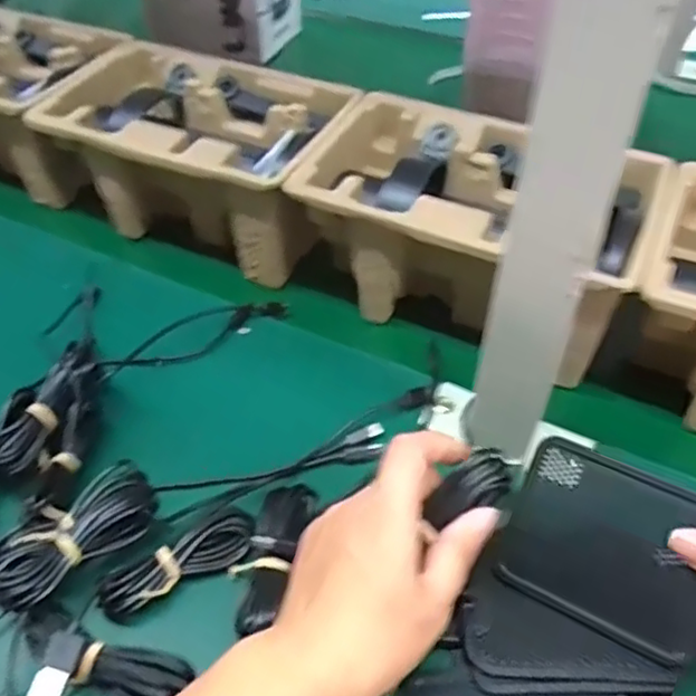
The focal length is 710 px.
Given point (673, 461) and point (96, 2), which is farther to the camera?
point (96, 2)

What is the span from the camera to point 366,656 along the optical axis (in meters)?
0.287

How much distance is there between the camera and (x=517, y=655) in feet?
1.155

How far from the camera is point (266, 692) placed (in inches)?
11.16

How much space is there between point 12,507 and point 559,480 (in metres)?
0.305

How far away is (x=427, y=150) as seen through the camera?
1.689ft

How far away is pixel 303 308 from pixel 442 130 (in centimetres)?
16.4

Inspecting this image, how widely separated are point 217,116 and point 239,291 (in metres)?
0.142

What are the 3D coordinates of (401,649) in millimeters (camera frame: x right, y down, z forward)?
(21, 122, 293)

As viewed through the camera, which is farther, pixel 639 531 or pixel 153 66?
pixel 153 66

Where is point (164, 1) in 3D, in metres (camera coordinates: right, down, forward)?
(-0.217, -0.410, 0.824)

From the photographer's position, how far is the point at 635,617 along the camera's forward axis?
1.143ft

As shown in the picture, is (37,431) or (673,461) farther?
(673,461)

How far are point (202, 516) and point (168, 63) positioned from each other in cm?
38.6

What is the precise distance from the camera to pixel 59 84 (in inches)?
21.75

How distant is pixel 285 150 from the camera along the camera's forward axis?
511mm

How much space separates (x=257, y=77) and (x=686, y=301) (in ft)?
1.196

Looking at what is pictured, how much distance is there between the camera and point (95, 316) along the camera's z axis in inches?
18.80

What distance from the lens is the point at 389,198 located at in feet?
1.576

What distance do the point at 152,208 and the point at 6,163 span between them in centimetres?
16.7

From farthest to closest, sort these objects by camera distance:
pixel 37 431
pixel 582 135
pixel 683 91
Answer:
pixel 683 91 > pixel 37 431 > pixel 582 135

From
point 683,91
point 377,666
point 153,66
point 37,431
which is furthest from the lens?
point 683,91

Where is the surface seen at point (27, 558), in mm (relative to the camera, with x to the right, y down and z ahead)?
(-164, 107, 362)
